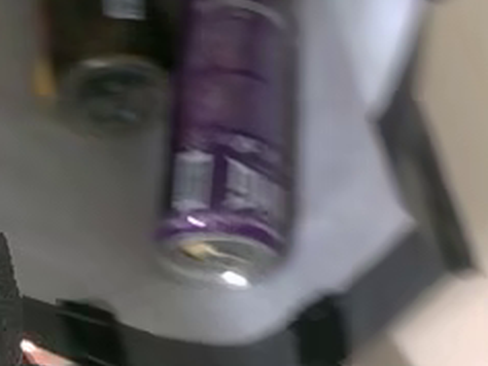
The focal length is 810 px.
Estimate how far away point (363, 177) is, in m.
0.392
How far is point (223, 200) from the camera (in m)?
0.348
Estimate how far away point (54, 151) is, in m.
0.389
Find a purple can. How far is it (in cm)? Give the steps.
Location: (225, 225)
Edge pixels: (173, 121), (294, 134)
Span in the image = √((294 − 173)² + (134 − 121)²) = 122 px
Physical span ≈ 5.6 cm
Distance = focal length × physical span ÷ span in the image = 810 × 5.6 ÷ 122 = 37.2 cm
